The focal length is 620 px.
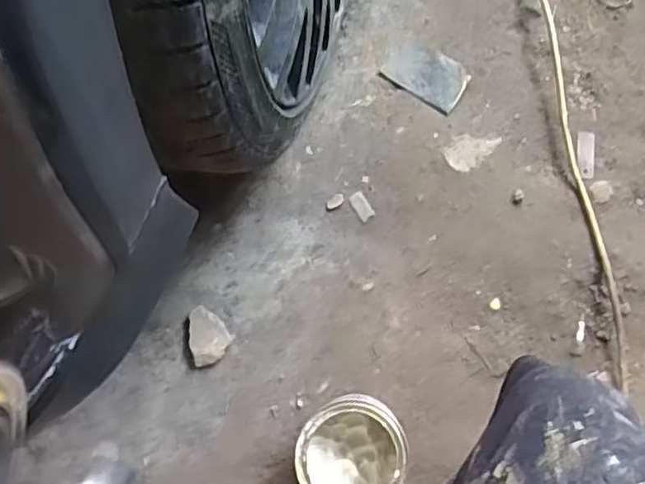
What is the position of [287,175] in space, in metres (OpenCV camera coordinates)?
(-0.044, -0.085, 0.801)

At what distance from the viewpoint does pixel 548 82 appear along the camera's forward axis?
2.713 feet

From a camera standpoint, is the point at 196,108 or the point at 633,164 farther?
the point at 633,164

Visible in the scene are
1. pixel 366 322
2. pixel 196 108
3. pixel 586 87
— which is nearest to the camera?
pixel 196 108

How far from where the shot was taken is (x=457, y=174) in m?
0.794

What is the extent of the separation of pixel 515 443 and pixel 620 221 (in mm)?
410

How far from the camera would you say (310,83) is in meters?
0.693

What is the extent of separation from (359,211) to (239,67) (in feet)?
1.220

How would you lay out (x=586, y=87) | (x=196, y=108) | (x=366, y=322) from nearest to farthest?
(x=196, y=108), (x=366, y=322), (x=586, y=87)

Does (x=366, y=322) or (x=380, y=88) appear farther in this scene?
(x=380, y=88)

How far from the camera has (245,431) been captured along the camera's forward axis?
0.723 m

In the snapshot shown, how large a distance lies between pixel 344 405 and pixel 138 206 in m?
0.305

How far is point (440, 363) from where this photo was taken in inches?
29.10

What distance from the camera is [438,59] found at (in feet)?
2.696

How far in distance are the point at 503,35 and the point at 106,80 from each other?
0.669 meters

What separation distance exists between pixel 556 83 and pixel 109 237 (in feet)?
2.123

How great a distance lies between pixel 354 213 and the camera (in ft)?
2.587

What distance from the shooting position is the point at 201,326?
0.742 metres

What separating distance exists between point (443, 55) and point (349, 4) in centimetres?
14.8

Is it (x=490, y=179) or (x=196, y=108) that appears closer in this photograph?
(x=196, y=108)

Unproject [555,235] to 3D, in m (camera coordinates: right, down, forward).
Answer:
(0.296, -0.008, 0.776)

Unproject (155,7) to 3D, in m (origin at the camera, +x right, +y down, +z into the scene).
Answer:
(-0.096, -0.136, 0.365)

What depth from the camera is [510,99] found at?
0.818 metres
